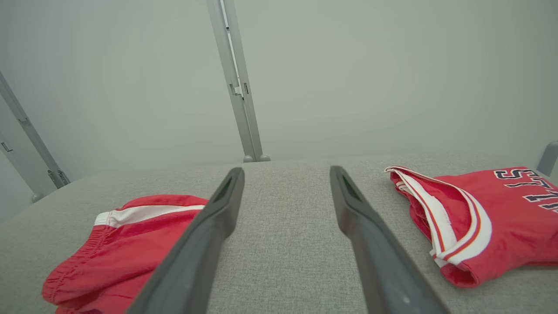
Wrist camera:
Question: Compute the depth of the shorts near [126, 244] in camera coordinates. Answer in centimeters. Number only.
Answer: 23.1

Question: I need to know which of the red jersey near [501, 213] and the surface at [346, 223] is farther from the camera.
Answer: red jersey near [501, 213]

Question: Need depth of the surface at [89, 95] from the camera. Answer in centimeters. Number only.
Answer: 81.4

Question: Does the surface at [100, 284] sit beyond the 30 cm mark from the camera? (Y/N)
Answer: N.

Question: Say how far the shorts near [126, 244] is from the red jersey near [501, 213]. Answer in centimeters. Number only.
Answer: 40.4

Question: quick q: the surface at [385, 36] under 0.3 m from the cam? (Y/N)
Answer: N.

